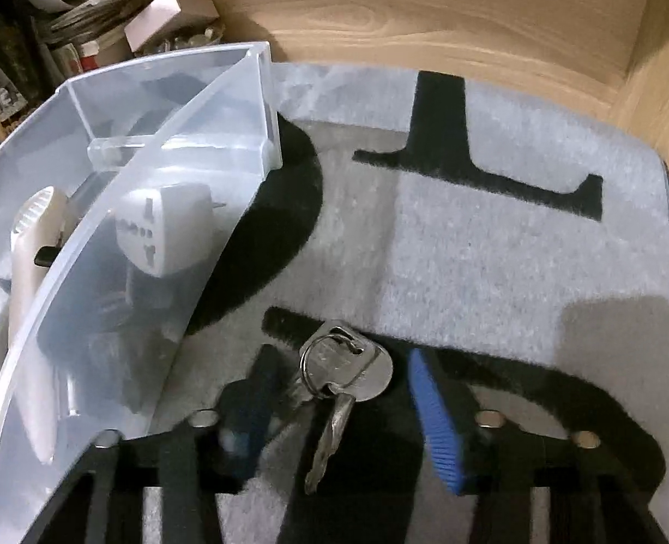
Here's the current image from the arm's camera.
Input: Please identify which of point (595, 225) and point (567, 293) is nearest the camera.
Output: point (567, 293)
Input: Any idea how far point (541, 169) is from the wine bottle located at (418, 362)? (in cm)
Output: not in view
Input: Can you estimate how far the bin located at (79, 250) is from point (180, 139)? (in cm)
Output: 5.2 centimetres
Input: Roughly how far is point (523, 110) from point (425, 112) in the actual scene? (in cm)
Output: 8.5 centimetres
